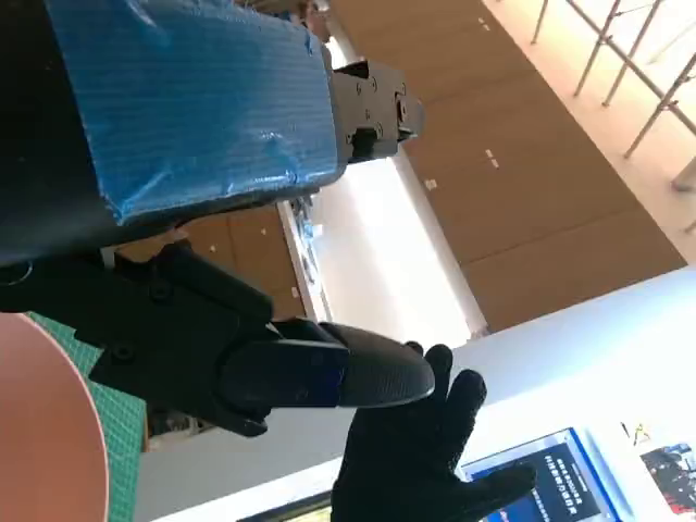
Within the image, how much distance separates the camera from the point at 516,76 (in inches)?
88.76

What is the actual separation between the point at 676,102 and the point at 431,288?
5.457 ft

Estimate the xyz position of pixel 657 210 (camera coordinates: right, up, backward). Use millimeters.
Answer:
(1571, 270, -2135)

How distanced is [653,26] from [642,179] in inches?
38.85

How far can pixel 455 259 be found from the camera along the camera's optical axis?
1.822 m

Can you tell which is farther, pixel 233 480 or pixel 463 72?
pixel 463 72

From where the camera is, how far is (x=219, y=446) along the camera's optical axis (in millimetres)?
983

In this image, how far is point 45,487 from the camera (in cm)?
29.3

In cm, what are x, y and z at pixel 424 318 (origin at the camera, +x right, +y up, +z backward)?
(35.6, -24.8, -194.9)

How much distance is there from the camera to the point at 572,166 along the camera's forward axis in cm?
192.9

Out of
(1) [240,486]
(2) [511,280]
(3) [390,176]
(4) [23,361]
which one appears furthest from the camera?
(3) [390,176]

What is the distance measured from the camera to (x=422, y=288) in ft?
6.640

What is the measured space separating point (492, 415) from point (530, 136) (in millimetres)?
1563

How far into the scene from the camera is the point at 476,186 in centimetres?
197.9

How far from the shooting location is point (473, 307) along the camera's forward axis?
1739 mm

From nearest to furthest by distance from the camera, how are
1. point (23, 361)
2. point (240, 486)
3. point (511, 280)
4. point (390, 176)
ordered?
1. point (23, 361)
2. point (240, 486)
3. point (511, 280)
4. point (390, 176)

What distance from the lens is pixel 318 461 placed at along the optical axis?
92.8cm

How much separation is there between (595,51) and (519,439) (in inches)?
100.89

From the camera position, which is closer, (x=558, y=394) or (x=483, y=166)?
(x=558, y=394)

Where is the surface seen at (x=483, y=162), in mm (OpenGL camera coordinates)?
(654, 484, -2035)

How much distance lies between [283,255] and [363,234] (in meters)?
0.471

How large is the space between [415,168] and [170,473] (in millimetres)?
1657

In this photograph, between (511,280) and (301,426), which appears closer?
(301,426)
